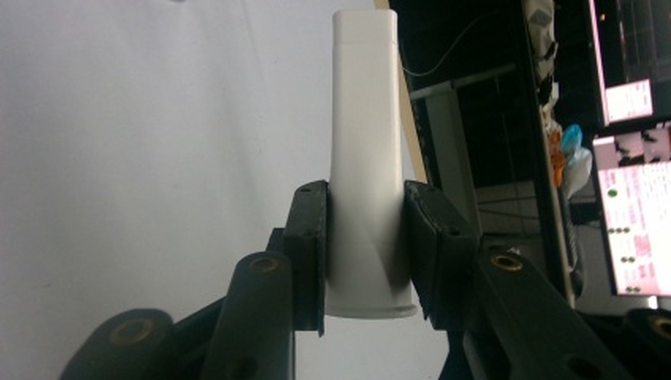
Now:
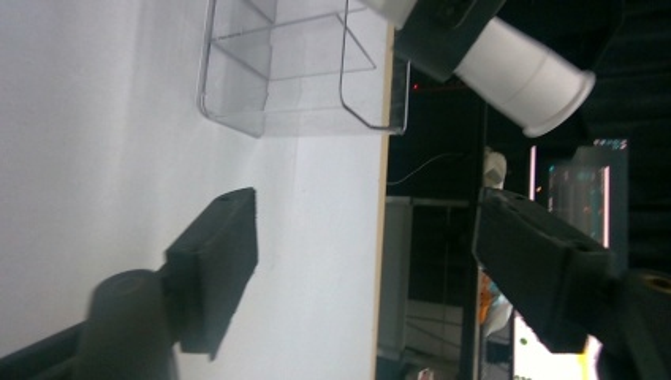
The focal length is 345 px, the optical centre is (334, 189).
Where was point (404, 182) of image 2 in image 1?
[437, 70]
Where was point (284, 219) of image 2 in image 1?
[256, 97]
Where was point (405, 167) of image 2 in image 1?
[436, 49]
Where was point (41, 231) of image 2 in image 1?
out of view
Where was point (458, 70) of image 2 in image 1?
moved
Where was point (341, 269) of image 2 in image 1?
hidden
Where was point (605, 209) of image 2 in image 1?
out of view
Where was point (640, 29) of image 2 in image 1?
out of view
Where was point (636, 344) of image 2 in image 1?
on the gripper
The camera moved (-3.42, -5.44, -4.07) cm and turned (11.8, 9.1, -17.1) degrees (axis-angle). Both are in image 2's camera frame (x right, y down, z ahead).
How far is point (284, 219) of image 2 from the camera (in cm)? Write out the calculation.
In image 1: (256, 97)
Lens distortion: small
Without the rotation = (256, 97) rotated by (-11.8, -9.1, 17.1) degrees = (222, 140)
Disparity in y = 140 − 219 = -79 px
Pixels from centre = 140 − 189 = -49 px
Depth = (focal length × move down − pixels from centre × move ahead) / disparity = (345 × (-5.44) − (-49) × (-4.07)) / (-79) = (-1876.8 − 199.43) / (-79) = -2076.23 / (-79) = 26.3 cm
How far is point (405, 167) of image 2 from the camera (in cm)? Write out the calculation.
In image 1: (436, 49)
Lens distortion: small
Without the rotation = (436, 49) rotated by (-11.8, -9.1, 17.1) degrees = (399, 154)
Disparity in y = 154 − 167 = -13 px
Pixels from centre = 154 − 189 = -35 px
Depth = (focal length × move down − pixels from centre × move ahead) / disparity = (345 × (-5.44) − (-35) × (-4.07)) / (-13) = (-1876.8 − 142.45) / (-13) = -2019.25 / (-13) = 155.3 cm
